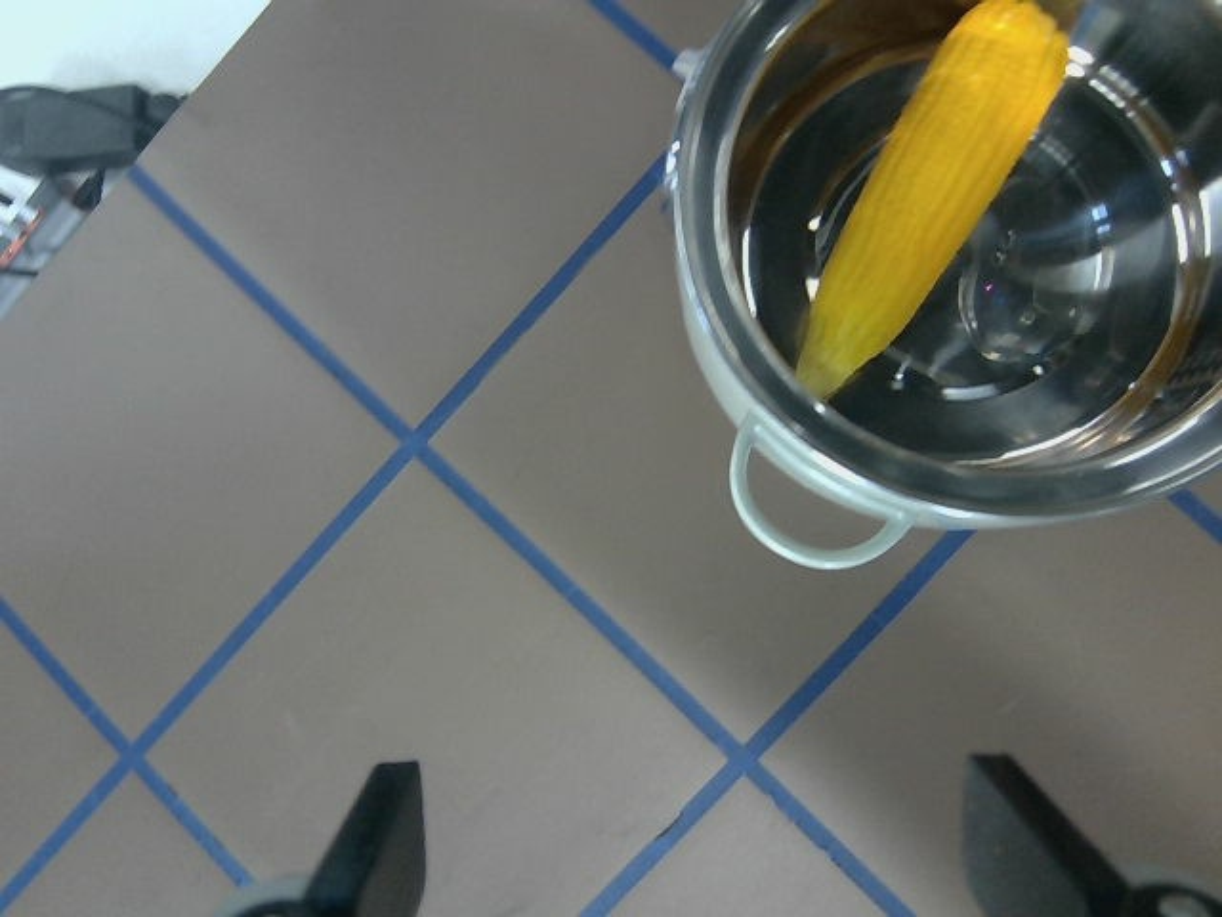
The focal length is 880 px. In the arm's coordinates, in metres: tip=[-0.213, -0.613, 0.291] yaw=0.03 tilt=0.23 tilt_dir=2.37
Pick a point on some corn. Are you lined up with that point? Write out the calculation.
Corn: pixel (990, 85)
Where the gripper would land: (736, 609)
Offset right in the picture ≈ 0.105 m
Offset up in the picture ≈ 0.215 m
Picture right, in the arm's axes = (cos(yaw), sin(yaw)) = (cos(0.03), sin(0.03)) = (1.000, 0.030)
Picture up, in the arm's axes = (-sin(yaw), cos(yaw)) = (-0.030, 1.000)
Move = offset right × picture right + offset up × picture up = 0.105 × (1.000, 0.030) + 0.215 × (-0.030, 1.000) = (0.099, 0.218) m
Goal = tip + move = (-0.213, -0.613) + (0.099, 0.218) = (-0.114, -0.395) m
Length of the move = √(0.099² + 0.218²) = 0.239 m
Lined up (within 0.02 m)? 0.239 ≥ 0.02, so no
